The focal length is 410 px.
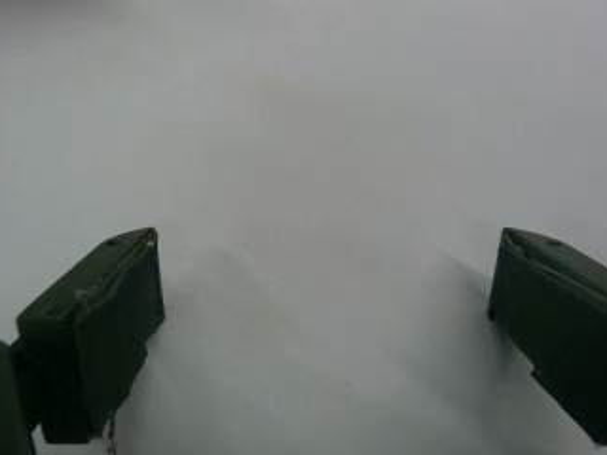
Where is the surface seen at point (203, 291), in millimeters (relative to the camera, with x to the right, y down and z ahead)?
(-25, 16, 104)

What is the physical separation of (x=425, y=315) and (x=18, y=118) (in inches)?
5.42

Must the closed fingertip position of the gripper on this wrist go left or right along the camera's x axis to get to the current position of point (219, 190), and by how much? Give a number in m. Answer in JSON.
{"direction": "left", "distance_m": 0.030}

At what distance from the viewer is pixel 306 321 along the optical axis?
10.1 cm

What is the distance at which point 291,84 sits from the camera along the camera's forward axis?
139mm

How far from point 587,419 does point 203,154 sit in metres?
0.108

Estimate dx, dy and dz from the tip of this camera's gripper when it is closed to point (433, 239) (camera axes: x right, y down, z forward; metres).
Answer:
(0.030, -0.003, 0.000)

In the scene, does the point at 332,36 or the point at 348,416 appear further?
the point at 332,36

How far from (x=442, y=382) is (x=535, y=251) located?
0.037m

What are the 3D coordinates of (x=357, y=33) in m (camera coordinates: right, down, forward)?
(0.020, -0.072, 0.152)

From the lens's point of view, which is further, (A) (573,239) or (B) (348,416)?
(A) (573,239)

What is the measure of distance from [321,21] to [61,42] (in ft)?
0.315

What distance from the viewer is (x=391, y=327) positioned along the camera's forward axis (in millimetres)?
101

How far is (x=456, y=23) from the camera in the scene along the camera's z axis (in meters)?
0.157

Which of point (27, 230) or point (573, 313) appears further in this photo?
point (27, 230)

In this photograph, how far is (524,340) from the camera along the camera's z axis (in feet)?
0.259

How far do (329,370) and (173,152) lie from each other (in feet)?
0.254

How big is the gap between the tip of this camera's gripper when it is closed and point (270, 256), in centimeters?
1.5

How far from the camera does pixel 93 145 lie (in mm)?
125

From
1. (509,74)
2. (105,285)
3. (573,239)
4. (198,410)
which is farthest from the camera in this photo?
(509,74)

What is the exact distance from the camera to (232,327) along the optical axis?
0.327 ft

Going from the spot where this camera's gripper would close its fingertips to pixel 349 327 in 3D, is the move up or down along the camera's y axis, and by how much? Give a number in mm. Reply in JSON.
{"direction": "down", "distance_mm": 18}

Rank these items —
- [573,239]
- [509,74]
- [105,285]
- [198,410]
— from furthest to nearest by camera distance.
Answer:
[509,74] → [573,239] → [198,410] → [105,285]

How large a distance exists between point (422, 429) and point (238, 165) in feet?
0.274

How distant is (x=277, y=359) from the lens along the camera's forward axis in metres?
0.097

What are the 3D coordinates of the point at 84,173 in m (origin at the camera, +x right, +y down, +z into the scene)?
(-0.065, -0.016, 0.120)

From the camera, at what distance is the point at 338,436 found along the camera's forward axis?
0.089 metres
